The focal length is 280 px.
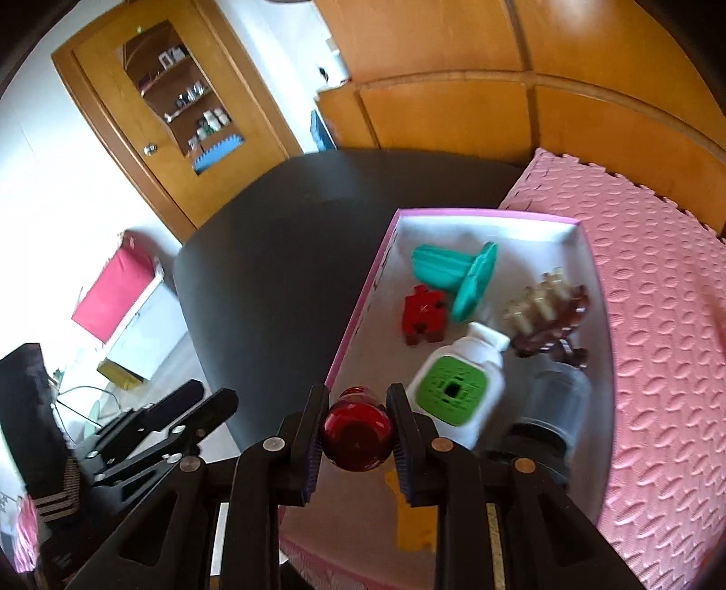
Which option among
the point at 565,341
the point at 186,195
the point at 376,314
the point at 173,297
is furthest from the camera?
the point at 186,195

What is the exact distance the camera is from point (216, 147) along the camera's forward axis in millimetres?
1638

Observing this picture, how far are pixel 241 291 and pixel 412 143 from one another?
1.525 feet

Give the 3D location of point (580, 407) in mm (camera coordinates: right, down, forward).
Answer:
(118, 48, 107)

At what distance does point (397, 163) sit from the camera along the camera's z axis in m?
0.486

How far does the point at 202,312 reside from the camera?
43.9cm

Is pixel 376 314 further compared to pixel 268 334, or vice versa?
pixel 268 334

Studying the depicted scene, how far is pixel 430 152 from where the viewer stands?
0.475m

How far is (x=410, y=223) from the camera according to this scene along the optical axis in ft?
0.871

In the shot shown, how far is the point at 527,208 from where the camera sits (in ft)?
0.831

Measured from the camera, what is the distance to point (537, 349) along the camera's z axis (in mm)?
137

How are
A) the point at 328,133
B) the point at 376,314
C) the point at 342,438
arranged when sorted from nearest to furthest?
the point at 342,438 → the point at 376,314 → the point at 328,133

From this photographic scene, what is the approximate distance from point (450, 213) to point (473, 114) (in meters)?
0.304

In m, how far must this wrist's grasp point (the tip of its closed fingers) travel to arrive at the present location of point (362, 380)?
0.078

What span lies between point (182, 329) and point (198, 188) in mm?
866

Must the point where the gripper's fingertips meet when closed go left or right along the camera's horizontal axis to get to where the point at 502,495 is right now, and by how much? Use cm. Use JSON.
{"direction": "right", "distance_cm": 4.1}

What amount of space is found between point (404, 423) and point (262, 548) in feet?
0.207

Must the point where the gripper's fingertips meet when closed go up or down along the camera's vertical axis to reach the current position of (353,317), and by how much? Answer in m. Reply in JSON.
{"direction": "up", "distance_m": 0.036}

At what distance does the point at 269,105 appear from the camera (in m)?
1.366

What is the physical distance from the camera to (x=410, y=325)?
20.4cm

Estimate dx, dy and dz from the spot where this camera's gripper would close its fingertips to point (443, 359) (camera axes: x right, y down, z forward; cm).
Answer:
(4.8, -1.3, 2.2)

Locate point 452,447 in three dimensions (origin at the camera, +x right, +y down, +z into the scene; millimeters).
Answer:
(29, 40, 75)

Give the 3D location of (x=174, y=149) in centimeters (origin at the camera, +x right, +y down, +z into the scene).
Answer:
(-107.6, -98.8, 116.7)

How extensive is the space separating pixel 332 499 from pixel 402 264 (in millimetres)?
206

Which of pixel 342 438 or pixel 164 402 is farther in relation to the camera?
pixel 164 402

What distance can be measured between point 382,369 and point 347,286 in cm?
13.9

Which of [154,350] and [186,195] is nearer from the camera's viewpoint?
[154,350]
